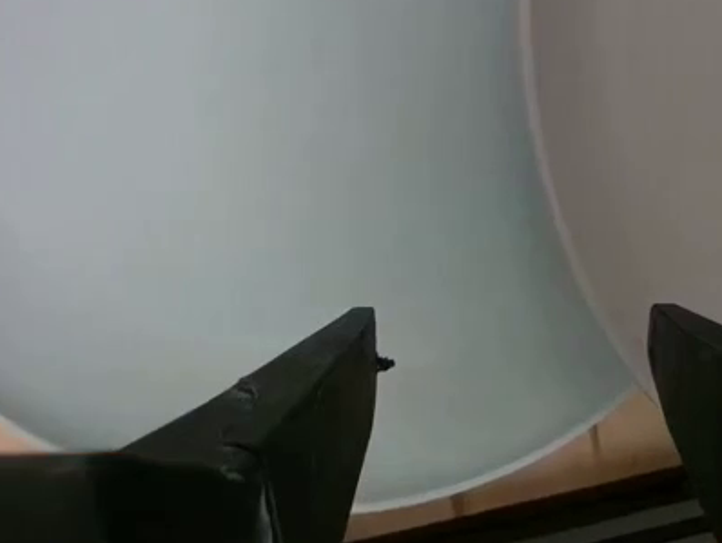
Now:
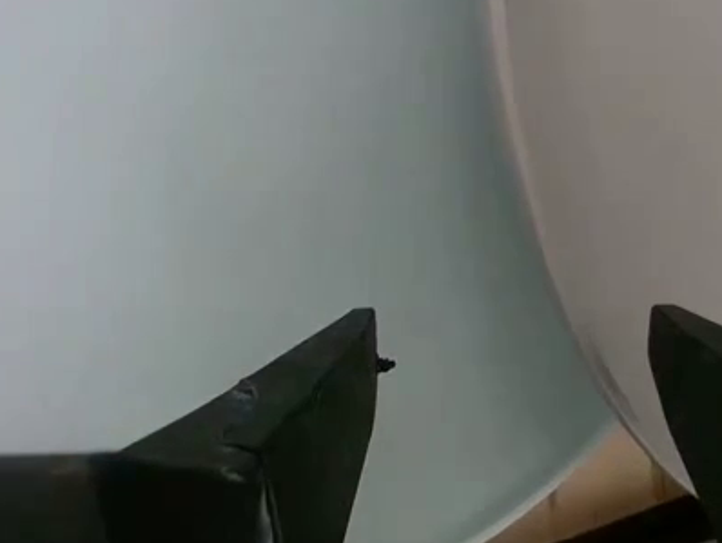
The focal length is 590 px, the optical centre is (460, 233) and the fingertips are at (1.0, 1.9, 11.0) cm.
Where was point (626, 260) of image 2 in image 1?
[647, 255]
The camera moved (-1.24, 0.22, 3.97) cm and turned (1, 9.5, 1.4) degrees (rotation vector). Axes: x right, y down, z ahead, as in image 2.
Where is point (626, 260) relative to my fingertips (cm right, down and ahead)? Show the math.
Match in image 1: (647, 255)
Lens distortion: small
With the camera's turn undone = (647, 255) rotated by (-1, -9.5, -1.4) degrees = (545, 261)
Shift in x = 545 - 626 = -81 px
Pixels from centre = 545 - 460 = 85 px
Depth = (focal length * move right - pixels from centre * move ahead) / shift = (590 * (-1.24) - 85 * 3.97) / (-81) = (-731.6 - 337.45) / (-81) = -1069.05 / (-81) = 13.2 cm
Right of the camera = (x - centre x) * depth / focal length = (626 - 460) * 13.2 / 590 = 3.7 cm
Down from the camera = (y - centre y) * depth / focal length = (260 - 233) * 13.2 / 590 = 0.6 cm
From the fingertips = (right, down, depth) - fingertips = (3.7, 0.6, 13.2) - (1.0, 1.9, 11.0) = (2.7, -1.3, 2.2) cm
Would closing now pinch that exact spot? no
